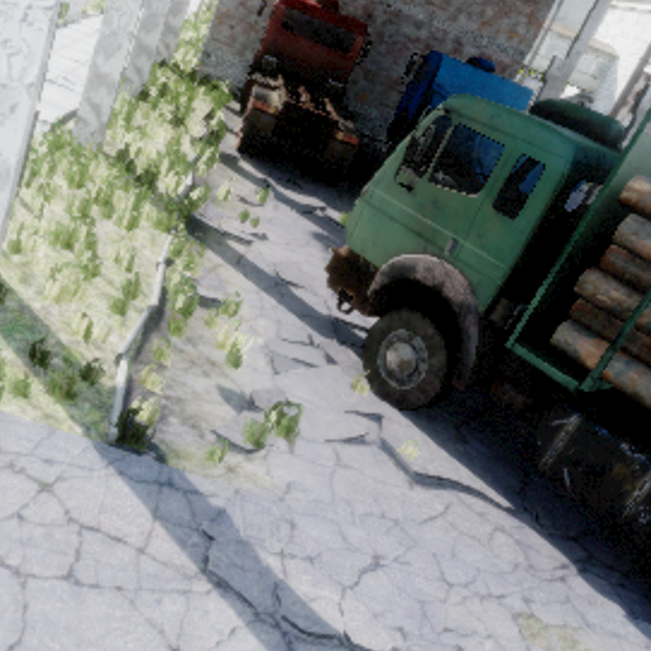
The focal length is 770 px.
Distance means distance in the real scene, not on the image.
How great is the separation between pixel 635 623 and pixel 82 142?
482 inches

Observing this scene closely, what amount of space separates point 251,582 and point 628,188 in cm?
514

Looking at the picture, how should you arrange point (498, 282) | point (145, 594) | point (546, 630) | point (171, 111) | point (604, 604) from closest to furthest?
point (145, 594) < point (546, 630) < point (604, 604) < point (498, 282) < point (171, 111)

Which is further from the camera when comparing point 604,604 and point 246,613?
point 604,604

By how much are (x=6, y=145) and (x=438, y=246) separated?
16.6 feet

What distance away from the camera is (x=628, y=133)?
72.1 feet

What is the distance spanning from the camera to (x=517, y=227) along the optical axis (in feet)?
29.0

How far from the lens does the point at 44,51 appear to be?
769 cm

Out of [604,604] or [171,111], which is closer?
[604,604]

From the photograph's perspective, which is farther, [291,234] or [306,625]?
[291,234]

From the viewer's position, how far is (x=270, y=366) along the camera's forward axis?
965 centimetres

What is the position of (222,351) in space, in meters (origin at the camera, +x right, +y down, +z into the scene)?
(-1.33, 0.34, 9.44)

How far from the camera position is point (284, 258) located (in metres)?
13.7

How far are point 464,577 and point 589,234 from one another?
3.66 meters

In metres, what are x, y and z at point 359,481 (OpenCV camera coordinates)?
(0.30, 1.64, 8.13)

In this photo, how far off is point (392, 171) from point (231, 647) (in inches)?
249

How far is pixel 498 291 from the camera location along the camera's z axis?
9.06m

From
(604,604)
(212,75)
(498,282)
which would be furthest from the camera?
(212,75)

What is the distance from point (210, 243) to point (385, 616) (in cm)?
778

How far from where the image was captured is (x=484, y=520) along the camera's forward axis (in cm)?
852

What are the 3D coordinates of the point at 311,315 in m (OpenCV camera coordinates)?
(-0.30, -0.13, 11.74)

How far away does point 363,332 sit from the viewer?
1190cm

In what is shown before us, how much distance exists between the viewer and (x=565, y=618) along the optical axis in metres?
7.55
